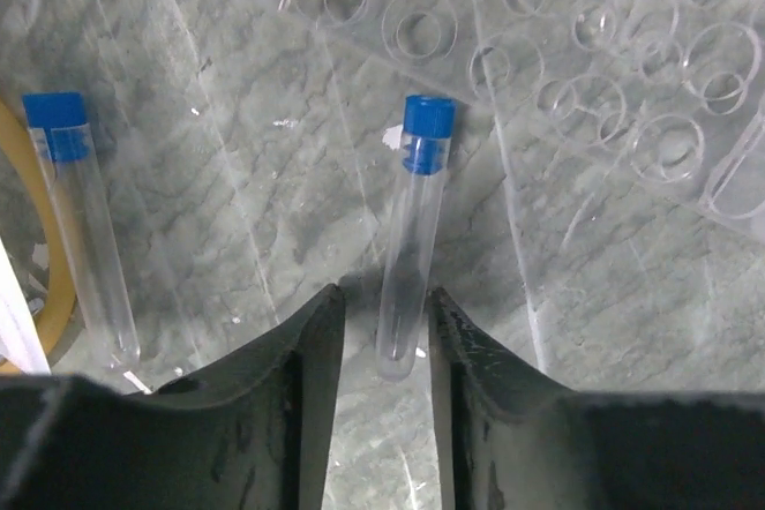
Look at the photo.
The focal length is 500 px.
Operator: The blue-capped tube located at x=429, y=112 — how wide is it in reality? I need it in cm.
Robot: 1.3cm.
